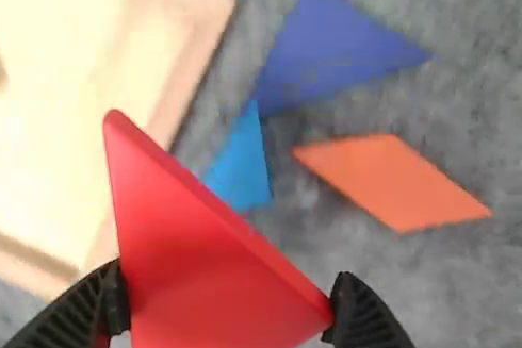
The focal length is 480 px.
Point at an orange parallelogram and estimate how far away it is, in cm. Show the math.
Pixel: (393, 182)
Edge pixels: (369, 213), (415, 151)
Span in the image = sqrt((415 - 369)**2 + (213 - 151)**2) = 77 px
Actual span ~ 2.6 cm
Distance from the camera = focal length * actual span / span in the image = 480 * 2.6 / 77 = 16.2 cm
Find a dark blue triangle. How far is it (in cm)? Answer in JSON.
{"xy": [330, 48], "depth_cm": 15.9}
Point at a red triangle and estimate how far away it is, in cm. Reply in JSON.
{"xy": [202, 319], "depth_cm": 11.6}
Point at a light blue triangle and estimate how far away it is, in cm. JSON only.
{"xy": [244, 165], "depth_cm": 16.5}
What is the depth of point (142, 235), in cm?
10.7
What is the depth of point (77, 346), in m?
0.096
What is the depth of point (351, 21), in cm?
15.7
